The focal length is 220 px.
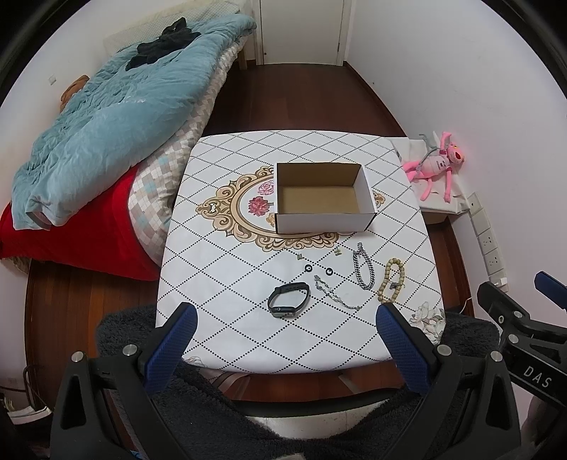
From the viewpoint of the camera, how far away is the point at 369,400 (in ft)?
1.008

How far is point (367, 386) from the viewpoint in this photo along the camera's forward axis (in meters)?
0.638

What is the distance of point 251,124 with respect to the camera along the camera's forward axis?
1.216m

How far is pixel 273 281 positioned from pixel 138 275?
467mm

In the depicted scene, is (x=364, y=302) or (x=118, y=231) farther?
(x=118, y=231)

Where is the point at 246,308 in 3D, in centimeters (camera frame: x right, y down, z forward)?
(-6.5, 11.5, 35.2)

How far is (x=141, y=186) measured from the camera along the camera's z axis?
422 millimetres

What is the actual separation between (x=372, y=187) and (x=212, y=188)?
1.193 feet

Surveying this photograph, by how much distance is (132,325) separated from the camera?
0.286 meters

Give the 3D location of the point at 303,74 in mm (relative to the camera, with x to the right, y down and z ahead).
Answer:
(170, -1539, 1582)

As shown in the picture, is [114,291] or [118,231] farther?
[114,291]

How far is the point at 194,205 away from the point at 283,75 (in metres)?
1.825

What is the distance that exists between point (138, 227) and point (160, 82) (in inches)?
17.81

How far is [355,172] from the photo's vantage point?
417mm

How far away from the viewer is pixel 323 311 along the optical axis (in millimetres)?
350

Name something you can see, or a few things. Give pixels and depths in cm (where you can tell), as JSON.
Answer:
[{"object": "thick silver chain bracelet", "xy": [362, 266]}, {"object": "black wristband", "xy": [287, 299], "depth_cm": 35.9}, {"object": "table", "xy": [231, 283], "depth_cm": 37.0}, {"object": "wooden bead bracelet", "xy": [391, 280]}, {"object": "empty open cardboard box", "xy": [320, 197], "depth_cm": 44.2}, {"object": "thin silver chain", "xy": [334, 298]}]

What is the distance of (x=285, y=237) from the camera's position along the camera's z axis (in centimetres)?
40.7

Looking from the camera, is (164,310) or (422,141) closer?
(164,310)
